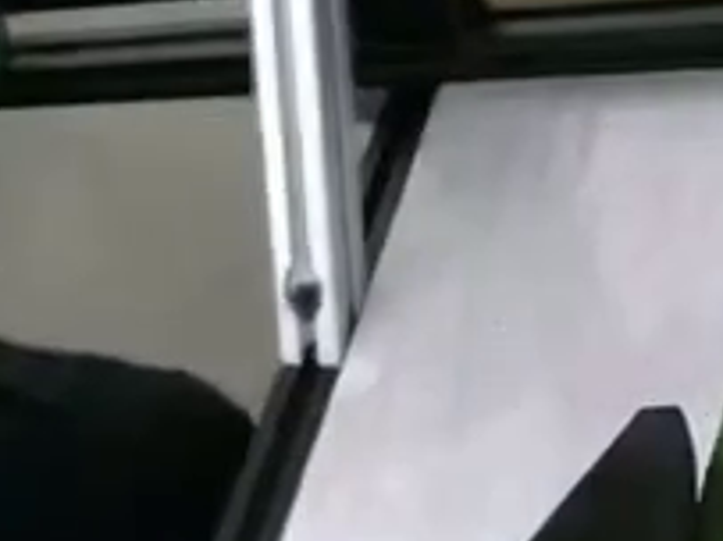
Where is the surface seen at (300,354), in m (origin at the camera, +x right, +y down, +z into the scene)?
(-0.015, 0.024, 0.336)

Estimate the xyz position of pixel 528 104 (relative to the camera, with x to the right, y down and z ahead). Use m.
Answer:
(0.054, -0.053, 0.365)

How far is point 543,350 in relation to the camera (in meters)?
0.314

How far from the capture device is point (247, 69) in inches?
16.34

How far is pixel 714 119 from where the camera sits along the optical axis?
12.96 inches

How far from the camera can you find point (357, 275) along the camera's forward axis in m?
0.341

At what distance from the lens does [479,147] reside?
0.364 metres

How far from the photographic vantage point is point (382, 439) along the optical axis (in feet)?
1.046

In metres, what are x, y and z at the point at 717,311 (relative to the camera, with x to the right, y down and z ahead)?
(0.094, 0.011, 0.294)

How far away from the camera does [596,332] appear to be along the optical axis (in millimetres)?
309

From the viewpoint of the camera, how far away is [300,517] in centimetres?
31.3

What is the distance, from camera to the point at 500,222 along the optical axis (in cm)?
34.4
